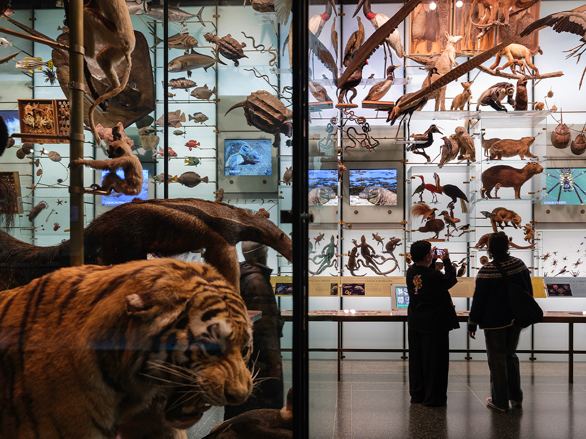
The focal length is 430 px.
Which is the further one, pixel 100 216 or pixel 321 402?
pixel 321 402

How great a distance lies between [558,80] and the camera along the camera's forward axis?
5.96 metres

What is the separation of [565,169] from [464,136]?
5.64ft

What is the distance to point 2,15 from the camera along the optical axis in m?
0.81

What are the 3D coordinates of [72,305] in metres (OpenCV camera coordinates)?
(-0.34, 0.13, 0.70)

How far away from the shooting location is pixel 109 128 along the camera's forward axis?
80cm

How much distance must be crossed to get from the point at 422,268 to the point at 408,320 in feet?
1.95

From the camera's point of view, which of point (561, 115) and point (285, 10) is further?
point (561, 115)

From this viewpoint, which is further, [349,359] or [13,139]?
[349,359]

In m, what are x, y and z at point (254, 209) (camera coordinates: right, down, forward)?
(-0.07, -0.02, 0.86)

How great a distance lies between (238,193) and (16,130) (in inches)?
15.0

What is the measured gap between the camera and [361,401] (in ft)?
14.1

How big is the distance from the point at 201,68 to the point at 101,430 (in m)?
0.65

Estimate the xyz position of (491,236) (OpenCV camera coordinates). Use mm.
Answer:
(1939, 170, 3980)

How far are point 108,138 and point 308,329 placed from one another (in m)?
0.56

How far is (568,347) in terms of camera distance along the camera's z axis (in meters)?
5.19

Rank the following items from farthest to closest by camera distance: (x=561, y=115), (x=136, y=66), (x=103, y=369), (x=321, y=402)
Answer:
1. (x=561, y=115)
2. (x=321, y=402)
3. (x=136, y=66)
4. (x=103, y=369)

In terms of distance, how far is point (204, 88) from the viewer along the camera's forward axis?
0.84m

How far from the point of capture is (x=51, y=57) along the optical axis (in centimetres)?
81

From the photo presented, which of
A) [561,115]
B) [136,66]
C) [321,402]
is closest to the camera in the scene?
[136,66]

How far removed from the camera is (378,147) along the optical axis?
5937mm

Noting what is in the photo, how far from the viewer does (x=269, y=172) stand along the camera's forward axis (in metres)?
0.87

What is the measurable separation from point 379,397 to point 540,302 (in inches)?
123
